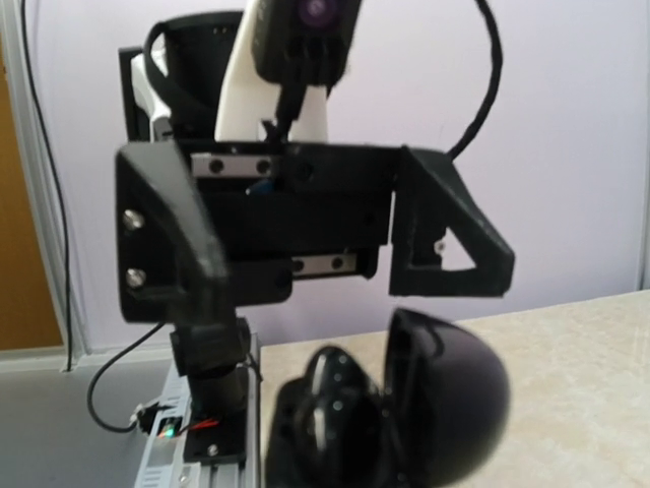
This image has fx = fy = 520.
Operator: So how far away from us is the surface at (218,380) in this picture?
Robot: 0.589 metres.
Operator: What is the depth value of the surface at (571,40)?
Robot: 0.757 metres.
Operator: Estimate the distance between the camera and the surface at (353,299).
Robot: 0.843 metres.
